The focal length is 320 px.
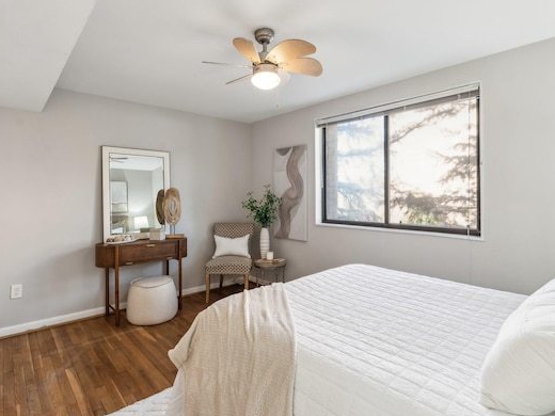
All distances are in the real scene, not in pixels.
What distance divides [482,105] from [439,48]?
23.5 inches

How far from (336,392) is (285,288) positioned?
38.5 inches

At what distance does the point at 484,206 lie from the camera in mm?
2603

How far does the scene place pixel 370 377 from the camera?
1.15m

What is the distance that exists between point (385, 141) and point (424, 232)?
1.00 meters

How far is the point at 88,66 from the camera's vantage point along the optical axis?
8.83 feet

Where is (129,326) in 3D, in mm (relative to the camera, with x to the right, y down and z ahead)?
(-1486, 1192, 3275)

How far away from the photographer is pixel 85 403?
6.79 feet

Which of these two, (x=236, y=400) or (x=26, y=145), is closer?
(x=236, y=400)

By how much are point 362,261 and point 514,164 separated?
1.64m

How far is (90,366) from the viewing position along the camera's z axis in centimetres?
252

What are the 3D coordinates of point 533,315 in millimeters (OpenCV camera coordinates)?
(842, 352, 1071)

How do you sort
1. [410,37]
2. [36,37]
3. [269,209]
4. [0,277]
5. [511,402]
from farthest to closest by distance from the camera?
[269,209]
[0,277]
[410,37]
[36,37]
[511,402]

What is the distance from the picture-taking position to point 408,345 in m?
1.37

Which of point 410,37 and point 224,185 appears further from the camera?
point 224,185

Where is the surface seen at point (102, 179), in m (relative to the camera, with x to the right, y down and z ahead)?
(-1.91, -0.31, 3.51)

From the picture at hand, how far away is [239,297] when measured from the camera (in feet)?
6.17

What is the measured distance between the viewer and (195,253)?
4312mm

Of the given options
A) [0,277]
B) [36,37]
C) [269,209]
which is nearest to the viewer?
[36,37]

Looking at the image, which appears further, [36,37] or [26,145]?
[26,145]

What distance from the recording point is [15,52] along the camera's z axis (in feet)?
6.25

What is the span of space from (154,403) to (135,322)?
1389 millimetres

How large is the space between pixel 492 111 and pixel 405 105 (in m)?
0.76
